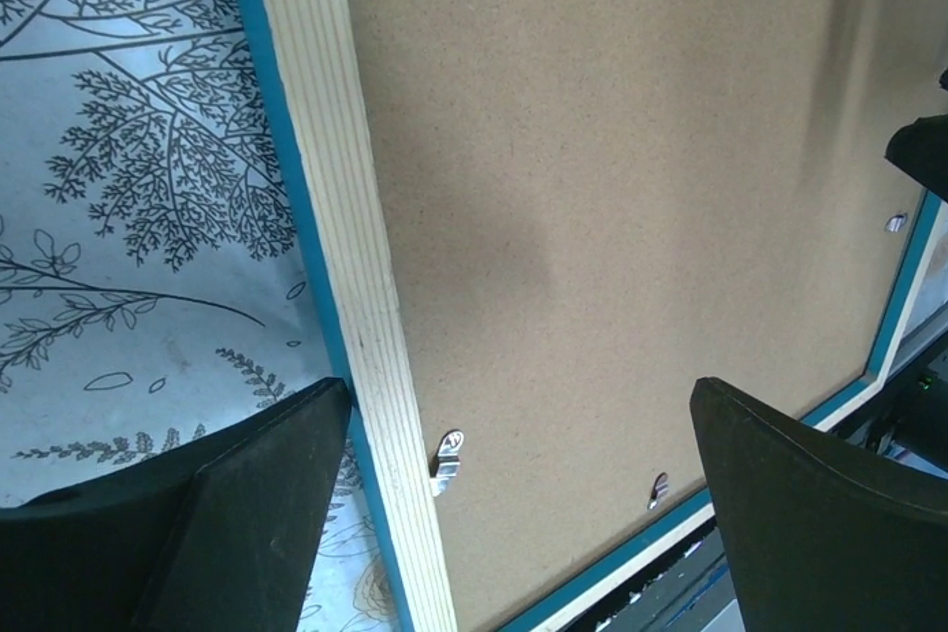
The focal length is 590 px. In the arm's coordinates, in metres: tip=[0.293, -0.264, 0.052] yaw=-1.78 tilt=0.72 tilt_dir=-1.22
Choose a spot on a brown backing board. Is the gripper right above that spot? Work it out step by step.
Brown backing board: at (632, 126)
Where the gripper would land: (463, 334)
Offset right in the image ≈ 0.061 m
Offset up in the image ≈ 0.052 m
Image right, in the arm's axes = (cos(yaw), sin(yaw)) = (cos(-1.78), sin(-1.78)) = (-0.208, -0.978)
Image up, in the arm's axes = (-sin(yaw), cos(yaw)) = (0.978, -0.208)
Move = offset right * image right + offset up * image up = 0.061 * (-0.208, -0.978) + 0.052 * (0.978, -0.208) = (0.038, -0.070) m
Goal = tip + move = (0.293, -0.264) + (0.038, -0.070) = (0.331, -0.334) m
Distance to move = sqrt(0.038^2 + (-0.070)^2) = 0.080 m
Lined up (within 0.02 m)? 0.080 >= 0.02, so no
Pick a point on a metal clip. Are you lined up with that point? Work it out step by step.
Metal clip: at (446, 461)
Where the gripper would land: (463, 334)
Offset right in the image ≈ -0.009 m
Offset up in the image ≈ -0.045 m
Image right, in the arm's axes = (cos(yaw), sin(yaw)) = (cos(-1.78), sin(-1.78)) = (-0.208, -0.978)
Image up, in the arm's axes = (-sin(yaw), cos(yaw)) = (0.978, -0.208)
Move = offset right * image right + offset up * image up = -0.009 * (-0.208, -0.978) + (-0.045) * (0.978, -0.208) = (-0.042, 0.018) m
Goal = tip + move = (0.293, -0.264) + (-0.042, 0.018) = (0.251, -0.246) m
Distance to move = sqrt((-0.042)^2 + 0.018^2) = 0.046 m
Lined up (within 0.02 m)? 0.046 >= 0.02, so no
